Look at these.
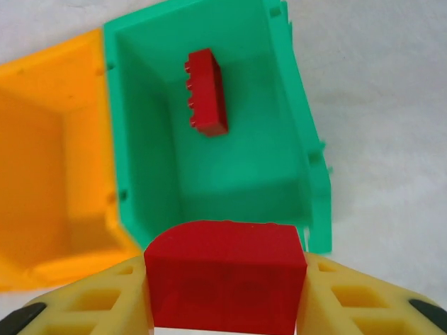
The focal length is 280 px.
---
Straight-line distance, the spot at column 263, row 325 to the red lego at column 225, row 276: two centimetres.
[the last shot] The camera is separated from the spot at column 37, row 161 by twenty-five centimetres.
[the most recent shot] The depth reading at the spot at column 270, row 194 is twenty-two centimetres.
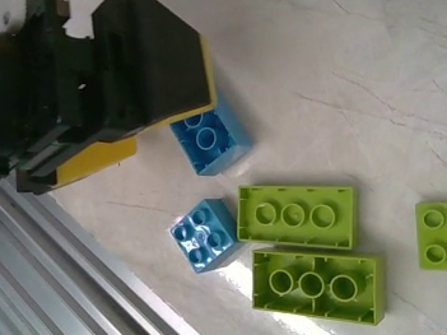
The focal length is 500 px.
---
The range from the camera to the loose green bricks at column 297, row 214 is twenty-eight centimetres.
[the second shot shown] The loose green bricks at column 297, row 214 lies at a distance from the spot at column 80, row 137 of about thirteen centimetres.
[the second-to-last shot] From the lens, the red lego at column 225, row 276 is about seven centimetres away.
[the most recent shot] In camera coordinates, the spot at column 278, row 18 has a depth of thirty centimetres.
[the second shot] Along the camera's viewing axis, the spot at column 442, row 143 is twenty-five centimetres out.
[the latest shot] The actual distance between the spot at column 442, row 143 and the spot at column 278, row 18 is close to eleven centimetres.
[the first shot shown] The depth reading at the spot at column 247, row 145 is twenty-three centimetres.
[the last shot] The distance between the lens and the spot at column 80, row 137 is twenty centimetres.
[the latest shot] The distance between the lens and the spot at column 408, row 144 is twenty-six centimetres.
